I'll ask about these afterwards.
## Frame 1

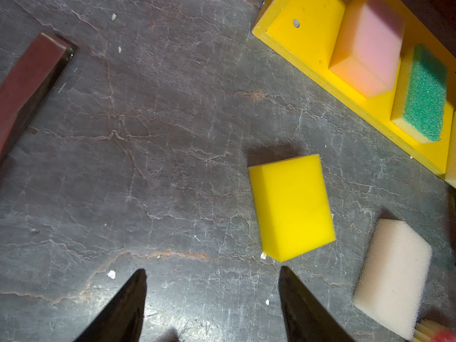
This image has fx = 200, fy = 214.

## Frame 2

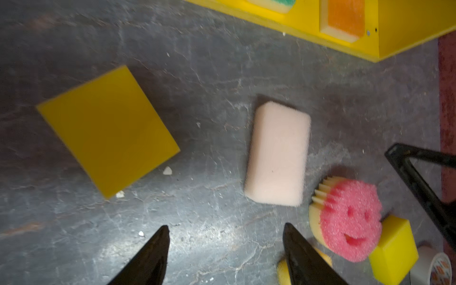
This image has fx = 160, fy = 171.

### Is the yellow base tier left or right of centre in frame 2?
right

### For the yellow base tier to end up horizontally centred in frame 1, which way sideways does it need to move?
left

